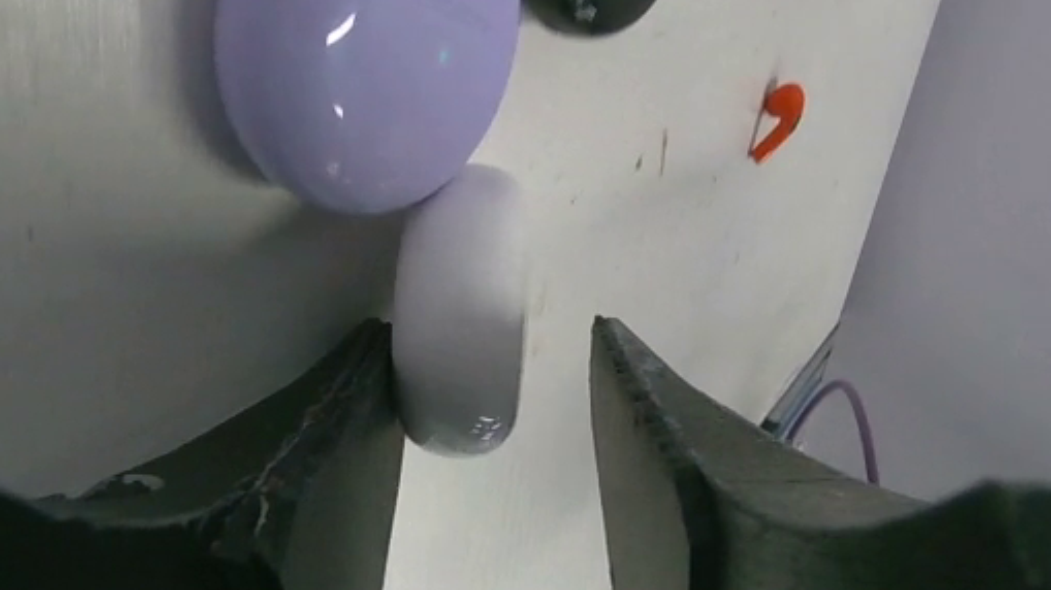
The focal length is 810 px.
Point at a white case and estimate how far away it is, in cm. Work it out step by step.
Location: (451, 283)
Edge pixels: (458, 176), (458, 454)
Apparent size = 454 - 176 = 278 px
Real size ≈ 4.2 cm
Depth = focal length * real size / apparent size = 810 * 4.2 / 278 = 12.2 cm
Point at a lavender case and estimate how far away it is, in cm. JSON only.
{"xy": [368, 23], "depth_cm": 9.7}
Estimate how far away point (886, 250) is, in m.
0.709
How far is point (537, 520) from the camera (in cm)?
25.3
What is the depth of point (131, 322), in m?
0.105
